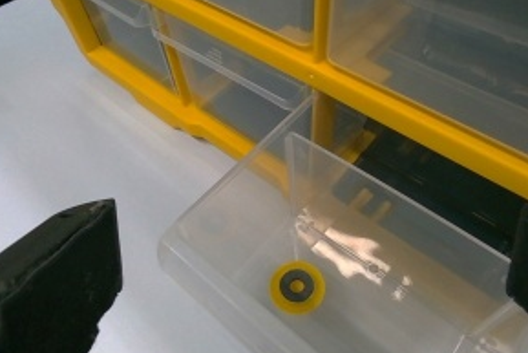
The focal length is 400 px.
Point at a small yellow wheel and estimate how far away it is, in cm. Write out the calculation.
Pixel: (296, 288)
Edge pixels: (271, 287), (324, 287)
Apparent size = 324 - 271 = 53 px
True size ~ 2.8 cm
Distance from the camera = focal length * true size / apparent size = 400 * 2.8 / 53 = 21.1 cm
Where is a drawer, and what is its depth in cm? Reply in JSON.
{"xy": [404, 328], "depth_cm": 22.1}
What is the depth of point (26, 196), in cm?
29.2
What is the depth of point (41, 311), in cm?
6.3
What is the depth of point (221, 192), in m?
0.165
